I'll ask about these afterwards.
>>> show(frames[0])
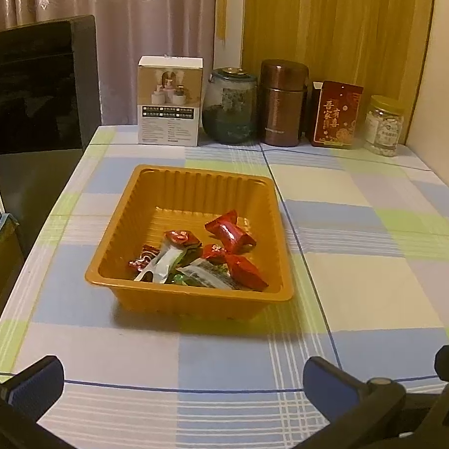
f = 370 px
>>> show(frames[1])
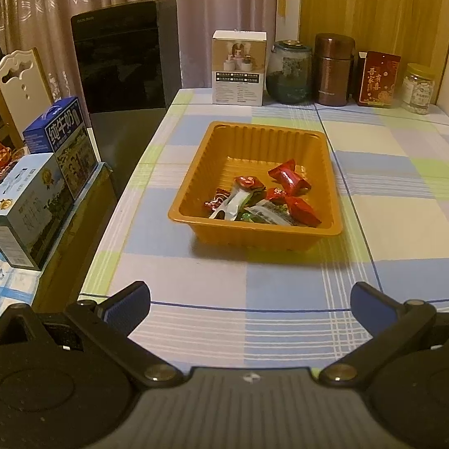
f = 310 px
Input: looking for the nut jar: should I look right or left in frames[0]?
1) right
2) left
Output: 1
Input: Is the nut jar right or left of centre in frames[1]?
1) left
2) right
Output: 2
